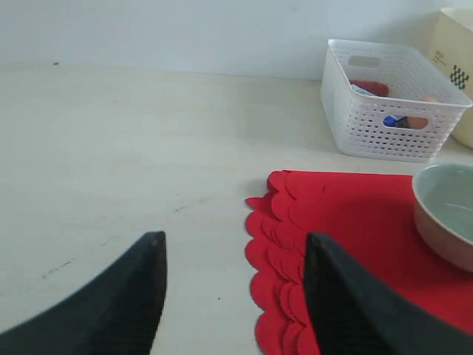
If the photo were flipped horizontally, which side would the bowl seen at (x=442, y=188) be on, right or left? left
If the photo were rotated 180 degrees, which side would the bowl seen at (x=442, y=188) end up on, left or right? left
